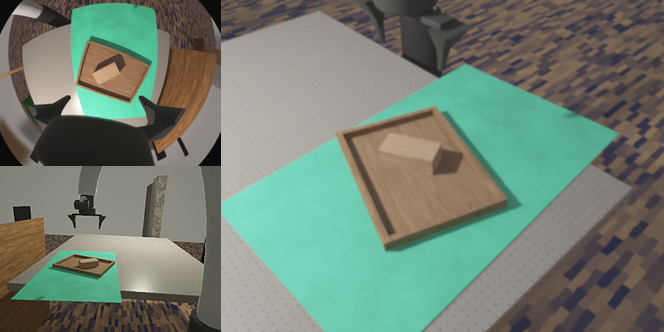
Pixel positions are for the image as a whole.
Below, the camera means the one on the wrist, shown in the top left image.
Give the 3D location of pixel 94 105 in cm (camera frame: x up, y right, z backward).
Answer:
(-9.3, -6.6, -29.3)

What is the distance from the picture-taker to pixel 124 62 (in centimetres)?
22.5

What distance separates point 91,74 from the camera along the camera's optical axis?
0.791 feet

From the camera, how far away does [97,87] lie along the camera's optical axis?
10.20 inches

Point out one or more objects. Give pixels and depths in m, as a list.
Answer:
- tray [117, 84]: 0.253 m
- block [106, 73]: 0.214 m

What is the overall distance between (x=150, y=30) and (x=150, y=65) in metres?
0.126

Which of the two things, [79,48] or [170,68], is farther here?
[170,68]

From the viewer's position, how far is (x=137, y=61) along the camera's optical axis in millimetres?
212

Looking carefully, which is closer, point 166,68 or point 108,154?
point 108,154

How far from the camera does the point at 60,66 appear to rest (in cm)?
23.5

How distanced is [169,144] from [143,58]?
2.325ft

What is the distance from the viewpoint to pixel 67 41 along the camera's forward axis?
0.659 feet

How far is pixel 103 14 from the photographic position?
0.167 metres

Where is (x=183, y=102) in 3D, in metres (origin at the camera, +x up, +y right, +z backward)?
(-0.133, 0.506, -0.334)

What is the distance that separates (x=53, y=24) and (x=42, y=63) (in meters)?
0.255

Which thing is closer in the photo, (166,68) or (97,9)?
(97,9)

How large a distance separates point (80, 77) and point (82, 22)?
190mm

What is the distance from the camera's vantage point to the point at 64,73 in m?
0.245
